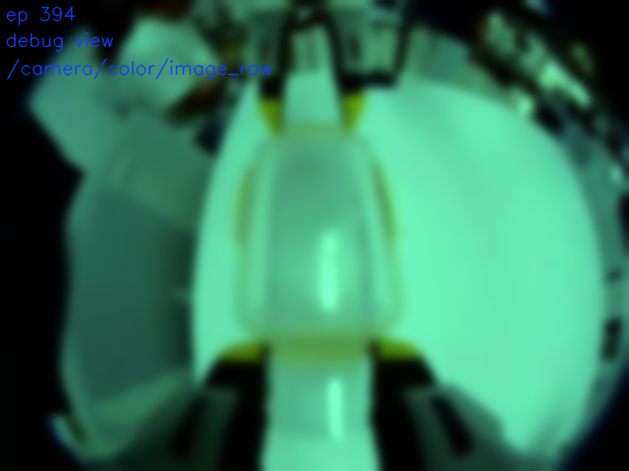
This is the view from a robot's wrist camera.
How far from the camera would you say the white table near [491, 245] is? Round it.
0.22 m.

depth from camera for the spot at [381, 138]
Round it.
0.28 m.

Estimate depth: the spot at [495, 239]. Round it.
0.22 m.

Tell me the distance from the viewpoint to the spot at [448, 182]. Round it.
0.25 m.

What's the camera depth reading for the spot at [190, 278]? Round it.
0.24 m.

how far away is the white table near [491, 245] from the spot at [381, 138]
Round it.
0.23 m.

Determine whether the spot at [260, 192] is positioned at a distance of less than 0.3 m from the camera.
Yes.

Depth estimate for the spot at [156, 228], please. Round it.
0.21 m.

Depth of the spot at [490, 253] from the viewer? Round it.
0.21 m.

